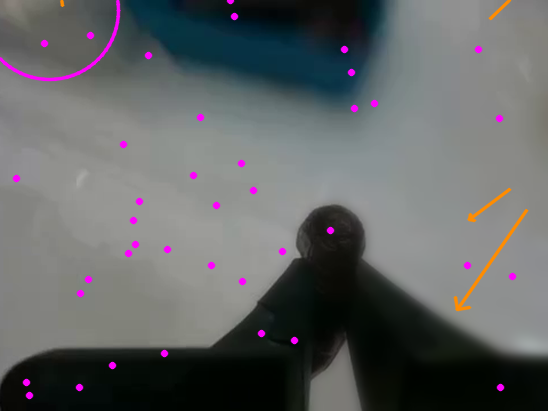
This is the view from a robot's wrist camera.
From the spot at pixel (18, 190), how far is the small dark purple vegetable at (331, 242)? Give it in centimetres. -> roughly 30.0 cm
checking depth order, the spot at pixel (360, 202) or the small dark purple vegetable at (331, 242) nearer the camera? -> the small dark purple vegetable at (331, 242)
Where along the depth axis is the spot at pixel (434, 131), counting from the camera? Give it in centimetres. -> roughly 27.4 cm
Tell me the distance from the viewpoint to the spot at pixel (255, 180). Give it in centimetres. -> roughly 27.7 cm
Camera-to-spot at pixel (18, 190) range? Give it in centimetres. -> roughly 29.8 cm
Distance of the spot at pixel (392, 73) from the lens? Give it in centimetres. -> roughly 29.1 cm
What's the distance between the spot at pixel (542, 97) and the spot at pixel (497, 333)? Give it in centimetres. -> roughly 18.3 cm
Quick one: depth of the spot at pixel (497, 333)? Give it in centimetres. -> roughly 22.8 cm
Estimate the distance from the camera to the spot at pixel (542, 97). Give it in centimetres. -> roughly 27.2 cm
